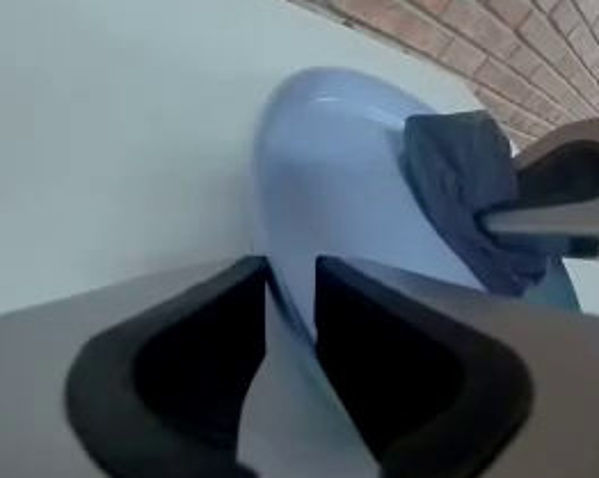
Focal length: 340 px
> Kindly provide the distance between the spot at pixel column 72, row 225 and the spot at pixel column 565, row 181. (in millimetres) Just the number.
281
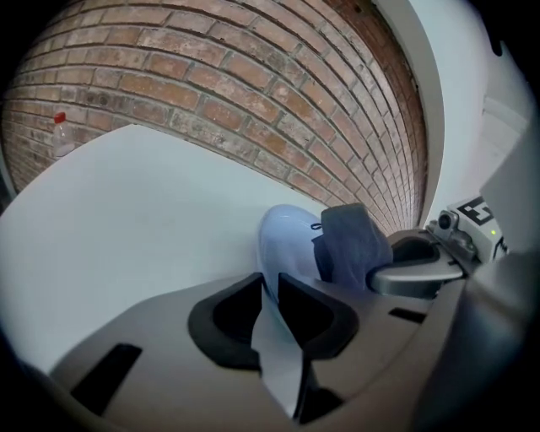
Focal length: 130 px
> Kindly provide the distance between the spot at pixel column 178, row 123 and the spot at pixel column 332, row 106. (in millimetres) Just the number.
410
